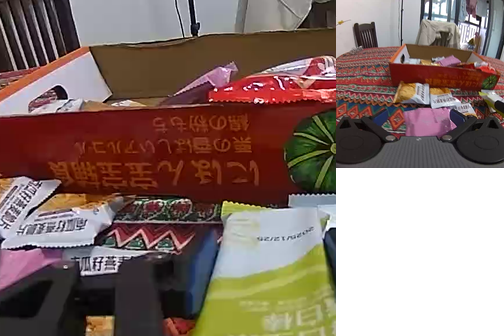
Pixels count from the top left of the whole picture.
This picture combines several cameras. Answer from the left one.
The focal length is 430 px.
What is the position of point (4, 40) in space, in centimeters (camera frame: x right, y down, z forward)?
(-41.1, -29.5, 97.0)

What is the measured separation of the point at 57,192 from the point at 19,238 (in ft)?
0.248

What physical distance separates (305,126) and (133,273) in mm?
166

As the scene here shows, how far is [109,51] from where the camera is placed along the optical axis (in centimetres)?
49.5

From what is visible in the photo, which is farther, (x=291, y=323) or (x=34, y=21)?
(x=34, y=21)

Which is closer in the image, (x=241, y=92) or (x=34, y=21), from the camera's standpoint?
(x=241, y=92)

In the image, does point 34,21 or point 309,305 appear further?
point 34,21

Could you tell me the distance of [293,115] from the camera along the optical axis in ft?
0.741

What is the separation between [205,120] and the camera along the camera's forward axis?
9.65 inches

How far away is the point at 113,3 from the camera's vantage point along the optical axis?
1.603m

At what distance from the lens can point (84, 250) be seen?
0.237 metres

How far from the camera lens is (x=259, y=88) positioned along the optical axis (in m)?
0.228

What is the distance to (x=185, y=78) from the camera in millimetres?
478

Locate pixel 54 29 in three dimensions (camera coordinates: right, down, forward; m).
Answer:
(-0.350, -0.394, 1.199)

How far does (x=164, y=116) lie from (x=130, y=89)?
0.267 meters

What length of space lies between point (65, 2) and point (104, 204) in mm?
1116

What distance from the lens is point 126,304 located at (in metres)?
0.078
